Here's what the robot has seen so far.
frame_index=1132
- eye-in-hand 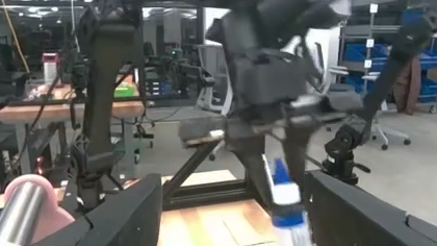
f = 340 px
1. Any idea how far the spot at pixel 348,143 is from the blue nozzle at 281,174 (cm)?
53.6 centimeters
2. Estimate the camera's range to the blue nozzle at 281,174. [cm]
33.7 centimeters
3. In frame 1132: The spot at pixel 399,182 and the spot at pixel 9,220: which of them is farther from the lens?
the spot at pixel 399,182
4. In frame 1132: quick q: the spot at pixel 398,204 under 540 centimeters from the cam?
yep
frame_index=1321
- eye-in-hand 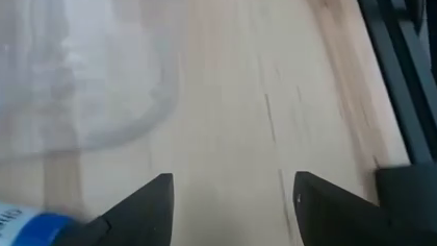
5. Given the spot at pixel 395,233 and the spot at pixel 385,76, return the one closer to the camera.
the spot at pixel 395,233
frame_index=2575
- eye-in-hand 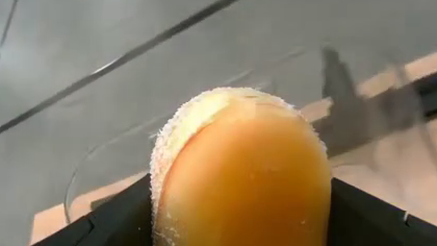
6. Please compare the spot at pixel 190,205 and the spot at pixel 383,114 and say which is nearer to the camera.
the spot at pixel 190,205
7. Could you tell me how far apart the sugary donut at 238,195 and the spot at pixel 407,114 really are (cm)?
18.0 centimeters
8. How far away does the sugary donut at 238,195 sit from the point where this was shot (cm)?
7.7 centimeters
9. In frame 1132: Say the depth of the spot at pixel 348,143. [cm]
81.2 centimeters
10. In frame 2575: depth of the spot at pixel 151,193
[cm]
8.8 centimeters
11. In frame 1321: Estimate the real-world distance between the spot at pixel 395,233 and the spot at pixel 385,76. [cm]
10.2 centimeters
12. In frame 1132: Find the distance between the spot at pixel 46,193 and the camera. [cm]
25.1 centimeters
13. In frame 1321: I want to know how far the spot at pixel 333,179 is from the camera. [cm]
13.5 centimeters
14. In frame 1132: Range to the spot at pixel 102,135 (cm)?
63.1 centimeters
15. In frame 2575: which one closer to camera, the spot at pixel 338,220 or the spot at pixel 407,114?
the spot at pixel 338,220
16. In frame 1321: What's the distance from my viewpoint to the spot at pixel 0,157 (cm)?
12.9 centimeters
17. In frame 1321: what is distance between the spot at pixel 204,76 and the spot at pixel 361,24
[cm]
7.9 centimeters
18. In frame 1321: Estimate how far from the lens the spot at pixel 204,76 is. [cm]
14.6 centimeters
